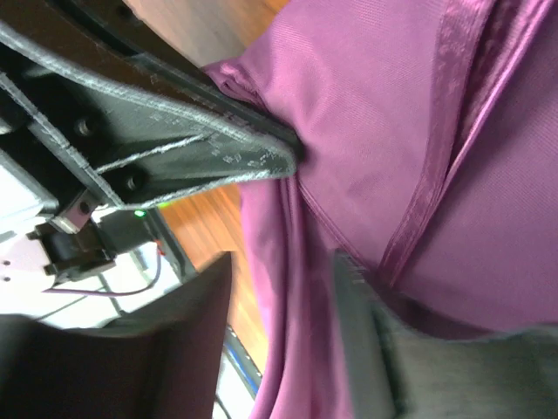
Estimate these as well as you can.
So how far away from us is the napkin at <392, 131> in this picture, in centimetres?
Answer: 10.3 cm
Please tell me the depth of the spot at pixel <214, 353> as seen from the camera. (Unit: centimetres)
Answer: 10.5 cm
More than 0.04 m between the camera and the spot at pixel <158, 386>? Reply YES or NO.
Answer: YES
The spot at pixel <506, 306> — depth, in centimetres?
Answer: 9.7 cm
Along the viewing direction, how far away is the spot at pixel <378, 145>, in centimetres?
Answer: 11.0 cm
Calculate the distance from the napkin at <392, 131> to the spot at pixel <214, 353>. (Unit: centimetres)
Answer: 8.7 cm
